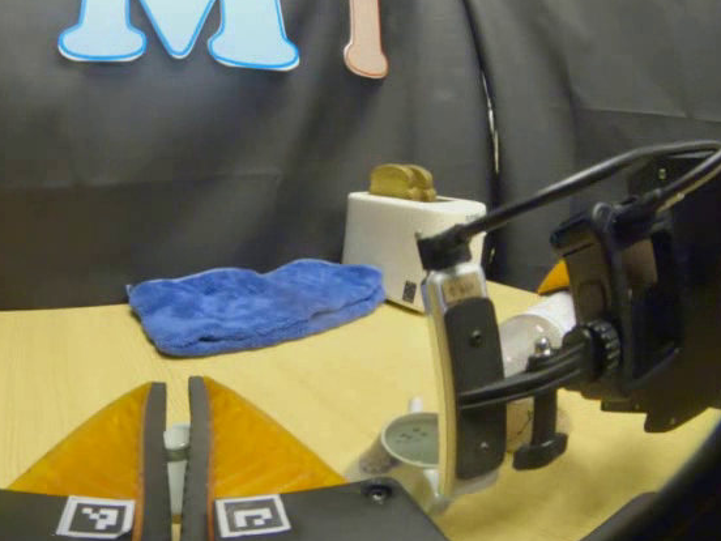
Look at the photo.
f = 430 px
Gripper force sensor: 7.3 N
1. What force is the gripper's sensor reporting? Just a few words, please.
7.3 N
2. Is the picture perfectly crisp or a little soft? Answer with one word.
Soft
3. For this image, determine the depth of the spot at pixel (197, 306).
0.526m
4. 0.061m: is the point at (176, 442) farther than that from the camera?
Yep
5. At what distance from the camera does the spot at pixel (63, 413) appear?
0.286m
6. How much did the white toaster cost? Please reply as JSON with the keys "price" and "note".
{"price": null, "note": "The price can't be told from the photo."}
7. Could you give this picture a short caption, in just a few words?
Robot gripper over a kitchen-style tabletop
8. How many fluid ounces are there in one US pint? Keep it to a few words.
16 fluid ounces
